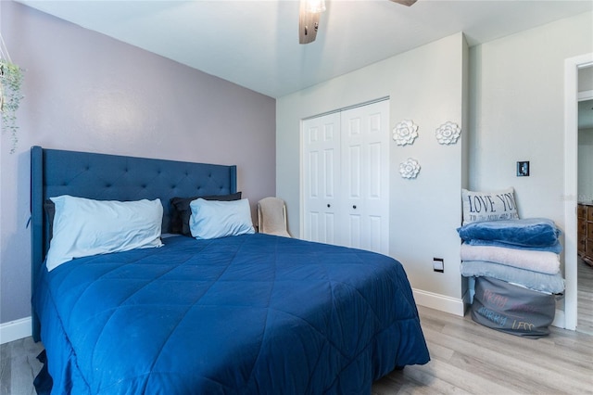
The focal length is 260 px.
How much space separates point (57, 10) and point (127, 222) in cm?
172

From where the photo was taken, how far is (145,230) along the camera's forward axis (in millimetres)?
1916

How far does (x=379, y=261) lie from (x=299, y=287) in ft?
2.05

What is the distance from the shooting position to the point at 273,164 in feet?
12.5

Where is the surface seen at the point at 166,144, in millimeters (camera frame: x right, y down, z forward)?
(-1347, -551, 2641)

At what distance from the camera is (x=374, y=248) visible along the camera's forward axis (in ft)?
9.53

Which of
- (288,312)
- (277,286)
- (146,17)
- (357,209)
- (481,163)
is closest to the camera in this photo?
(288,312)

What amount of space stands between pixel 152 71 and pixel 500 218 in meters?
3.49

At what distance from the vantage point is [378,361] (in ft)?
4.33

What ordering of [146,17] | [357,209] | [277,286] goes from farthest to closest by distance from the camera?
[357,209], [146,17], [277,286]

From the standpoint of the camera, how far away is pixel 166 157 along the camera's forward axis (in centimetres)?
264

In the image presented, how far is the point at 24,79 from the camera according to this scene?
6.18 ft

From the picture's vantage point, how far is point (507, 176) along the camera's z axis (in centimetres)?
233

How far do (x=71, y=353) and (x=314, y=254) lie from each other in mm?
1222

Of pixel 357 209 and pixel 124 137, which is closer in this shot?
pixel 124 137

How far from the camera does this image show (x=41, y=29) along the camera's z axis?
1.96m

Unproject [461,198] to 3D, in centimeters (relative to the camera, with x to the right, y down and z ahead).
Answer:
(149, 1, 230)

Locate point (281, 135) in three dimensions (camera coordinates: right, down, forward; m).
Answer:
(-0.23, -0.91, 3.78)

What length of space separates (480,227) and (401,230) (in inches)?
27.6

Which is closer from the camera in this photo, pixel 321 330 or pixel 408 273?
pixel 321 330

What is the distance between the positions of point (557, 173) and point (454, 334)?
1.56 meters

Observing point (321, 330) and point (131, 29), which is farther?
point (131, 29)

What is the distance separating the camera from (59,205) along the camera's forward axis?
5.69ft
